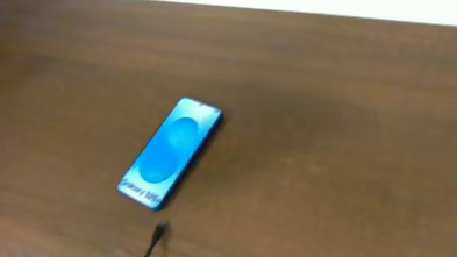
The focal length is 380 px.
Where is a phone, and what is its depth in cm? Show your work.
Location: (172, 148)
Edge pixels: (136, 200), (204, 104)
Size in pixels = sqrt((204 - 136)^2 + (200 - 104)^2) = 118 px
Actual size ≈ 15.6 cm
Distance from the camera = focal length * actual size / size in pixels = 380 * 15.6 / 118 = 50.2 cm
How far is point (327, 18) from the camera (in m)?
0.566
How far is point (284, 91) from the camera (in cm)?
51.7
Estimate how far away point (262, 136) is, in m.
0.490
